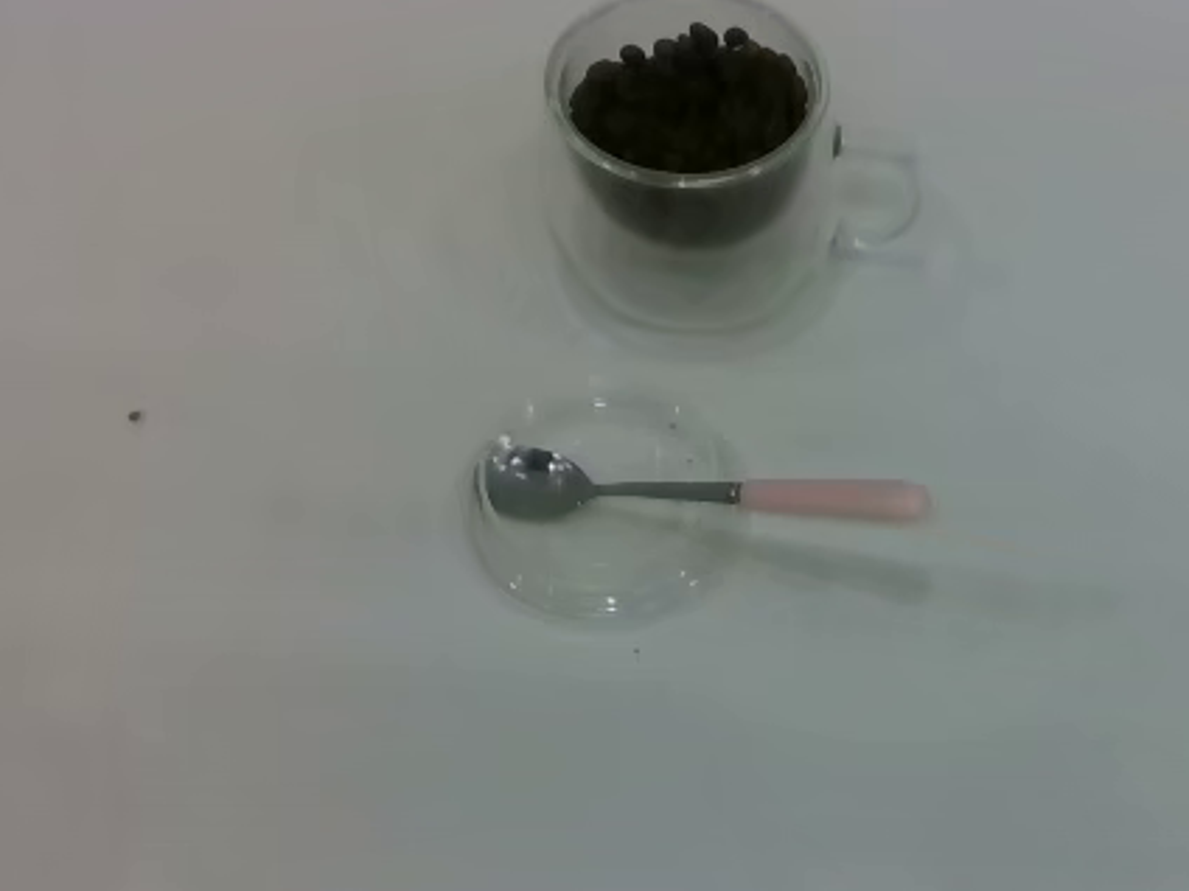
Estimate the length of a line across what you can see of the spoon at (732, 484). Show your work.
Physical size ≈ 13.8 cm
Opposite edges: (486, 482), (921, 486)
Apparent size = √((921 - 486)² + (486 - 482)²) = 435 px
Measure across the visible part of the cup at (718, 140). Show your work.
Physical size ≈ 11.1 cm
Opposite edges: (559, 240), (825, 74)
Apparent size = √((825 - 559)² + (240 - 74)²) = 314 px
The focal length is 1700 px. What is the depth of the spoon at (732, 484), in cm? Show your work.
Depth = focal length · physical size / apparent size = 1700 · 13.8 / 435 = 53.9 cm
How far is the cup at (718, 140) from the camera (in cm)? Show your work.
Depth = focal length · physical size / apparent size = 1700 · 11.1 / 314 = 60.1 cm
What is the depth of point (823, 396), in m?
0.57
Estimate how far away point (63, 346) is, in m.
0.56
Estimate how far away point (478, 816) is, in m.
0.49
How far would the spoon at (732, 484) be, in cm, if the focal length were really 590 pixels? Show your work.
Depth = focal length · physical size / apparent size = 590 · 13.8 / 435 = 18.7 cm
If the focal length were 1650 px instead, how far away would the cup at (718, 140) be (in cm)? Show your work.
Depth = focal length · physical size / apparent size = 1650 · 11.1 / 314 = 58.3 cm
